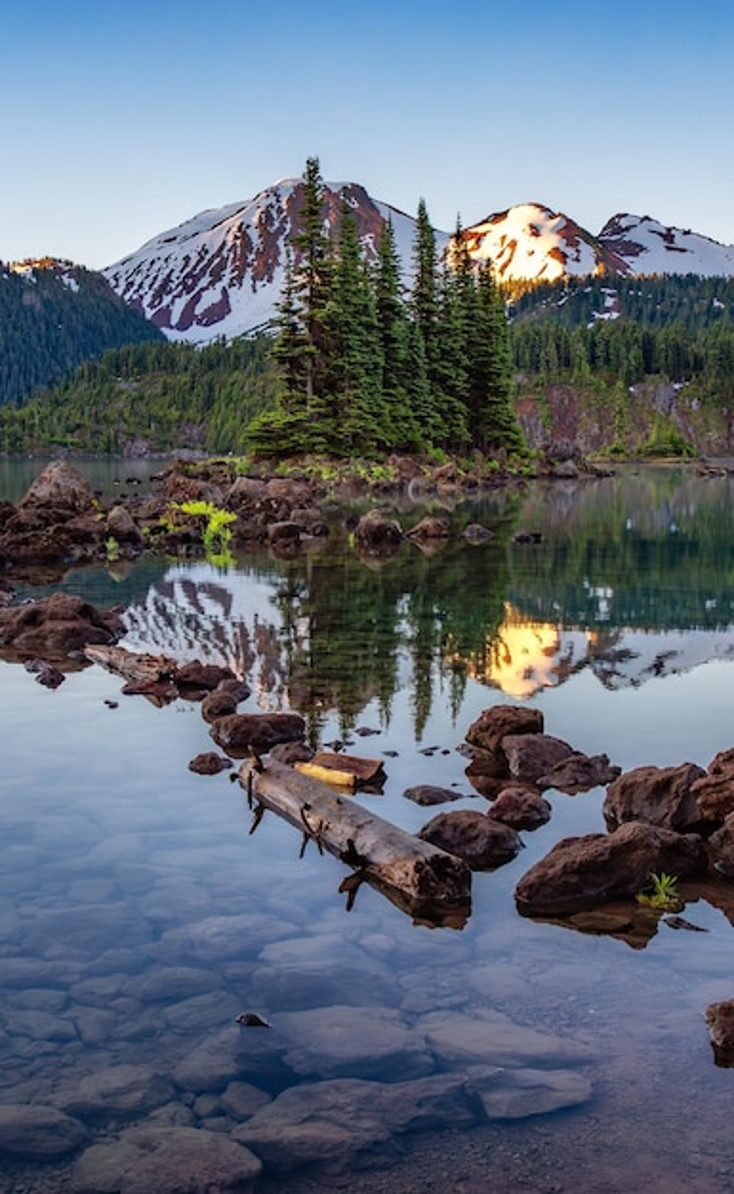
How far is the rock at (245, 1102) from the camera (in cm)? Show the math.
Opposite edges: (228, 1083), (263, 1107)
True span ≈ 24.5 cm
Span in pixels = √((263 - 228)² + (1107 - 1083)²) = 42 px
Focal length ≈ 1140 px
Distance = focal length × true span / span in pixels = 1140 × 24.5 / 42 = 665.0 cm
